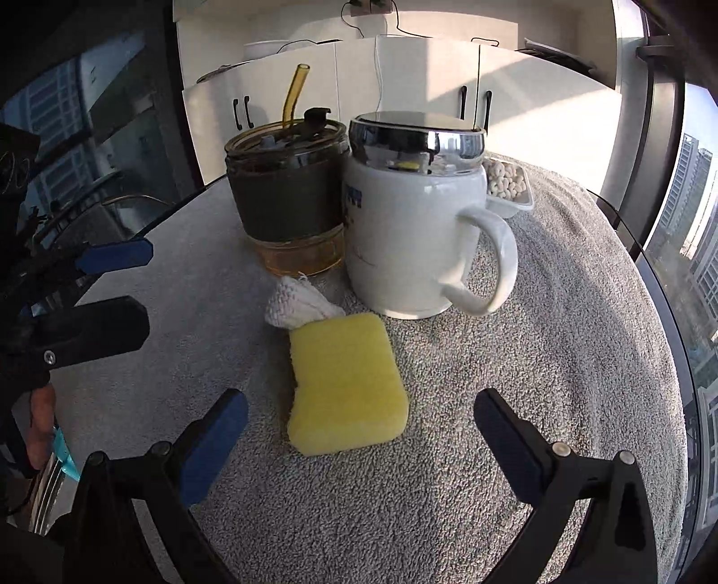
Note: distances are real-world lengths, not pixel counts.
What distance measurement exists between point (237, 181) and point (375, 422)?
0.163 metres

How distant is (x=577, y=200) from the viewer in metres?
0.346

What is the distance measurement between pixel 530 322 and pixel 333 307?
14.3cm

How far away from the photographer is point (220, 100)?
714mm

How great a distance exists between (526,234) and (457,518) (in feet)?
0.920

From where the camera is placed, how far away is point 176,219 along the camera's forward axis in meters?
0.323

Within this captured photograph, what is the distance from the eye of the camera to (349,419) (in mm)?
114

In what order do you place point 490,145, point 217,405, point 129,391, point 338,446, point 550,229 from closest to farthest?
1. point 217,405
2. point 338,446
3. point 129,391
4. point 550,229
5. point 490,145

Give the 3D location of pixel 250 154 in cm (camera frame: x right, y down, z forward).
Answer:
(-6.6, -9.5, 13.7)

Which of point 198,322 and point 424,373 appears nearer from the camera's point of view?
point 424,373

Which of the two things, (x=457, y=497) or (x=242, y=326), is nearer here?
(x=457, y=497)

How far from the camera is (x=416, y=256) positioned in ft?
0.472

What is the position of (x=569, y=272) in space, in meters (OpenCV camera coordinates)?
(0.210, -0.040, 0.215)

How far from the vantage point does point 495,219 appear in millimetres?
116

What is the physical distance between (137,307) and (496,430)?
5.13 inches

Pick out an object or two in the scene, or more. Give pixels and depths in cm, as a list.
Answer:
- grey towel-covered round table (561, 342): 16.2 cm

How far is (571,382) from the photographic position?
0.140 metres

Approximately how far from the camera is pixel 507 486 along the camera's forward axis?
10.6cm
